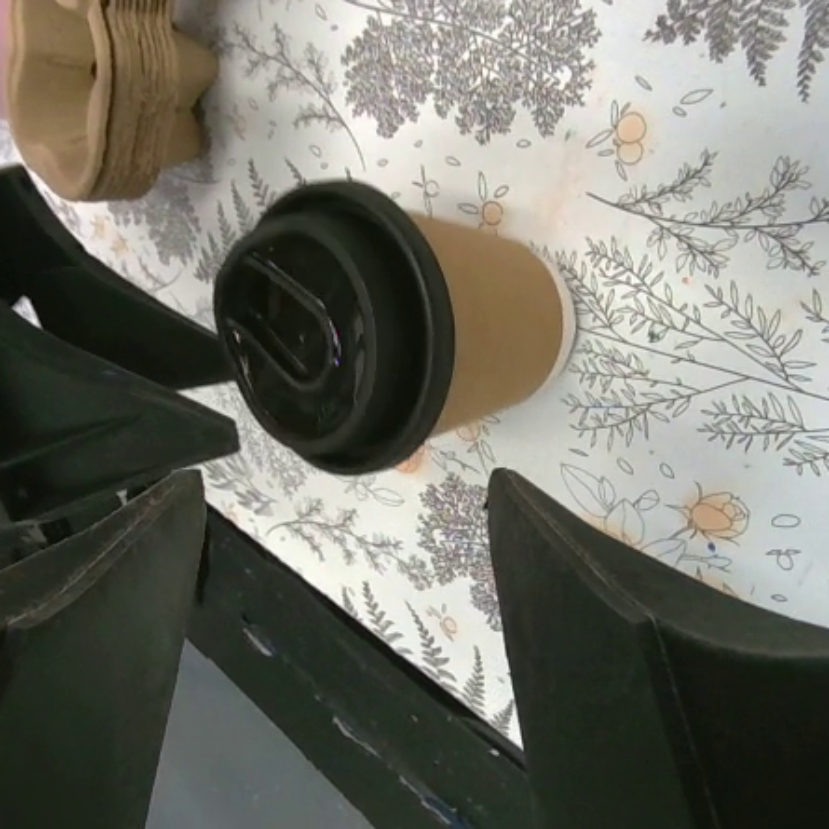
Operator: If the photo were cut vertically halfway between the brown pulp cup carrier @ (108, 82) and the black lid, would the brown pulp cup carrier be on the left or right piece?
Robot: Left
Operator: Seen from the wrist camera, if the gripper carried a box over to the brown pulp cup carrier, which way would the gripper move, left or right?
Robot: Left
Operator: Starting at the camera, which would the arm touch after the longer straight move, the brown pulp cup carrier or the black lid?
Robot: The brown pulp cup carrier
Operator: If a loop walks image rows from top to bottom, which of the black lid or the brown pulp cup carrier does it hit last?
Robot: The black lid
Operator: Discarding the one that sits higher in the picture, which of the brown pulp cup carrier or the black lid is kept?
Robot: The black lid
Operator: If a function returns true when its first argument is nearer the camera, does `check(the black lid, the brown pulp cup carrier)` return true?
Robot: Yes
